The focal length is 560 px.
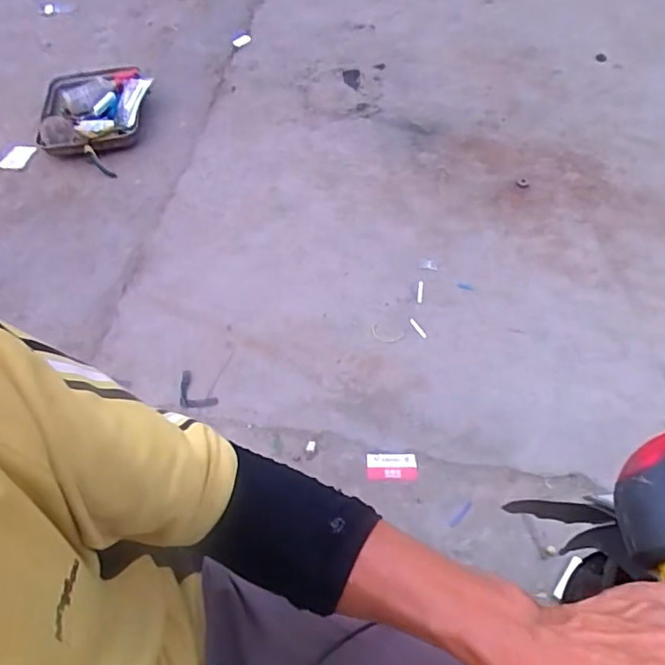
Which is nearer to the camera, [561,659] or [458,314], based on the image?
[561,659]

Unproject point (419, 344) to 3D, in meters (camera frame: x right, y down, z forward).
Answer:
(0.181, 0.024, 1.168)

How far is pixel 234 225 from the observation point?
1.296 metres

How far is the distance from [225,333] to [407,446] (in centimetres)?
43.0

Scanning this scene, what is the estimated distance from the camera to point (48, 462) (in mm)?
302

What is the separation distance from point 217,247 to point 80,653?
102.9 centimetres

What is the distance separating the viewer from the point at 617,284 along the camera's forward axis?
1.250 m

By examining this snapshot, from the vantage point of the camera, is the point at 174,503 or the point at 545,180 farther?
the point at 545,180

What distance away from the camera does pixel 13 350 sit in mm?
292

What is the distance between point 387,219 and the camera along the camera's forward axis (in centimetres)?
132.8

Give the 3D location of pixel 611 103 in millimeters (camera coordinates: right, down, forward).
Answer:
(786, -645, 1579)

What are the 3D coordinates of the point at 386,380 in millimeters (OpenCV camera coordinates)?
(107, 95, 1108)

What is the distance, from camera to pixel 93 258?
1212 mm

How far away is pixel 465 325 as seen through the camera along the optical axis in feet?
3.936

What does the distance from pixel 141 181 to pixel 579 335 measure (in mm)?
1072

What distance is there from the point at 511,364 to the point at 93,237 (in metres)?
0.946

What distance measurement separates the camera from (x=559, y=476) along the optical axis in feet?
3.344

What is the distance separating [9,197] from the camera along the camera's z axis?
1346 millimetres

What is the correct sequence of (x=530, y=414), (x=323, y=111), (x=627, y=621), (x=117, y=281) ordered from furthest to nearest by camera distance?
(x=323, y=111) > (x=117, y=281) > (x=530, y=414) > (x=627, y=621)

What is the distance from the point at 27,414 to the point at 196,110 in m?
1.503

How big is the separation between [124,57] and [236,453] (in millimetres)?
1648

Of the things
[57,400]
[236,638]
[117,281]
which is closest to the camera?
[57,400]
